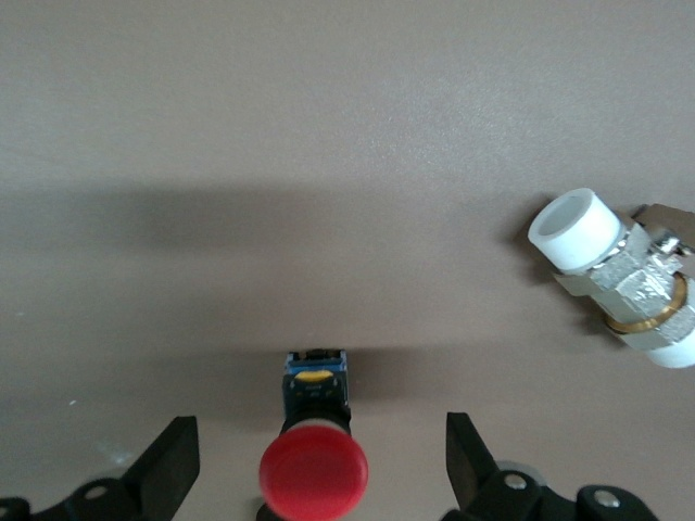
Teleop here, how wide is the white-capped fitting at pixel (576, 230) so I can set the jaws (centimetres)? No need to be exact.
It's about 3 centimetres across.
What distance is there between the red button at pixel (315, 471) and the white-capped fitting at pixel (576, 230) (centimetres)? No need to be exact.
They're about 15 centimetres apart.
